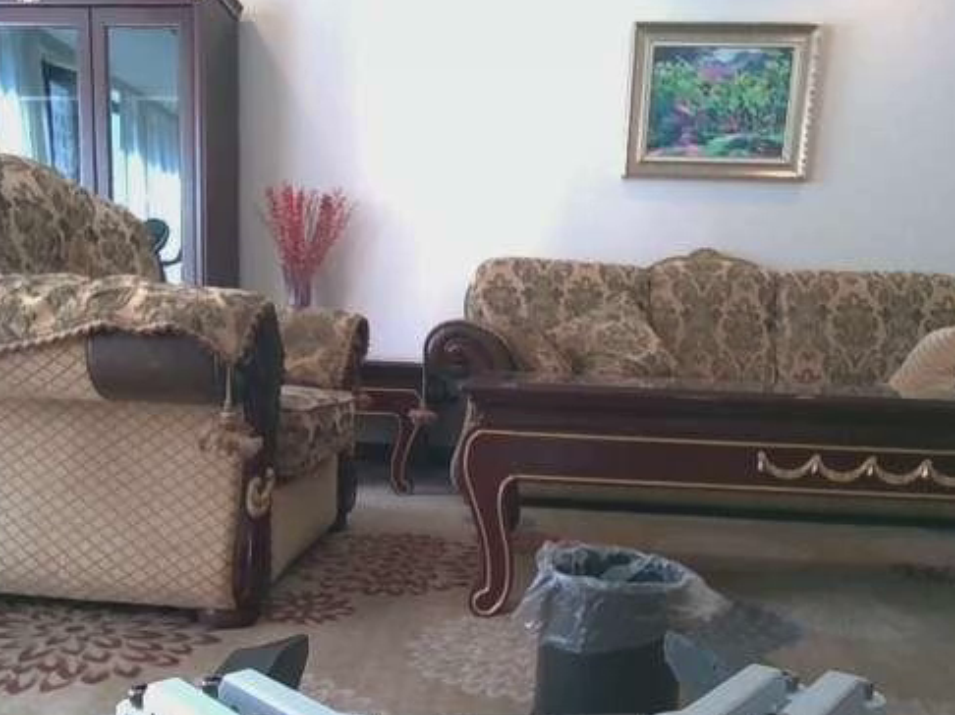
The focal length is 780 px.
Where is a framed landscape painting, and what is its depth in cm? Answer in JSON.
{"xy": [722, 97], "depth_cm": 329.3}
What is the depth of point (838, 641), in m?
1.58
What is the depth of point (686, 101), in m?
3.31
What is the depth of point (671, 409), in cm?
153.5
